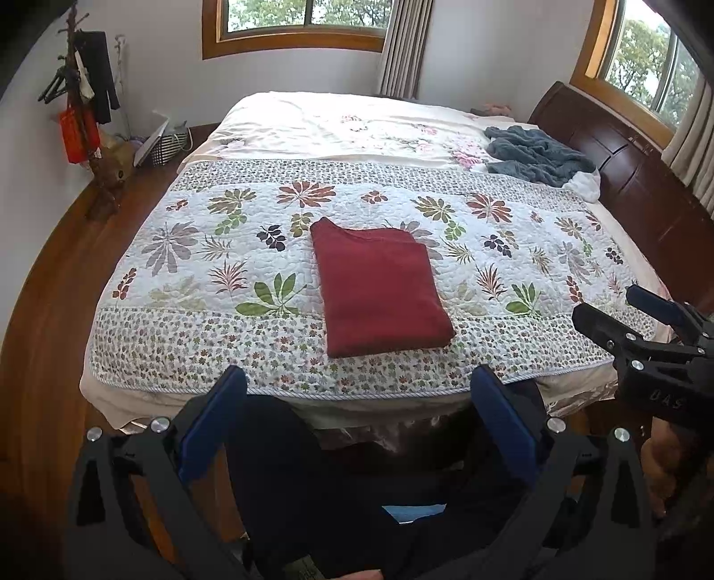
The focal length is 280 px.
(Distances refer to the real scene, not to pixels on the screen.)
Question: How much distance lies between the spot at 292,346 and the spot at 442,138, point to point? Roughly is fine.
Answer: 47 inches.

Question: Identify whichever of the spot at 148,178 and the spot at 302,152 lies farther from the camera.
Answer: The spot at 148,178.

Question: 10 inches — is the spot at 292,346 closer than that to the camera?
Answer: No.

